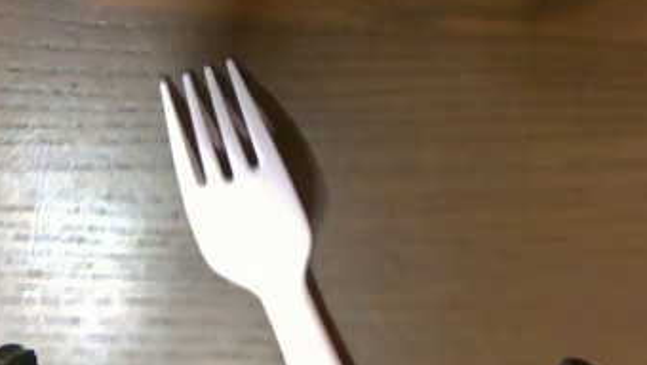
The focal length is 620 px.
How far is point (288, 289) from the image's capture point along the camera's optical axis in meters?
0.152

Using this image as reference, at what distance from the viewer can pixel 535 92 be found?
0.143 metres

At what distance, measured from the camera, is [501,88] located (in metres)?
0.142

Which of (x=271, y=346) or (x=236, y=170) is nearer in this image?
(x=236, y=170)

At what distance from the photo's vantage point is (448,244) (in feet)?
0.513

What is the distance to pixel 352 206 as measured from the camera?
0.150 metres

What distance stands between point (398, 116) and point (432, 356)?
69 mm

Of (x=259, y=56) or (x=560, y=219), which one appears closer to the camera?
(x=259, y=56)

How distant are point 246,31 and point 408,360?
0.098 m

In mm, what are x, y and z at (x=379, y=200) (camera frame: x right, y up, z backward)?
(13, -4, -150)

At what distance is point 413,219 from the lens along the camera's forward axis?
0.153 m

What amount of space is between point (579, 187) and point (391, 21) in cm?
6.2

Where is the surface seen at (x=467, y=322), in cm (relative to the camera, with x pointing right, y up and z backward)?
(3.8, -3.7, -16.6)

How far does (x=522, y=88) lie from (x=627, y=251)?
0.054m

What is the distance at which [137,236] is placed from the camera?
149 mm

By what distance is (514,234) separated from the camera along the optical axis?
0.157m

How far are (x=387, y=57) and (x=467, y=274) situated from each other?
60 millimetres

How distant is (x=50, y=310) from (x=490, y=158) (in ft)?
0.382

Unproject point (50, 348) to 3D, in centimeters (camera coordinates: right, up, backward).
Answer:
(-7.2, -4.4, -16.0)

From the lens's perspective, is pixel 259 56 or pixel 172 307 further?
pixel 172 307

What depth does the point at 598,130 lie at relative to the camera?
0.148 meters
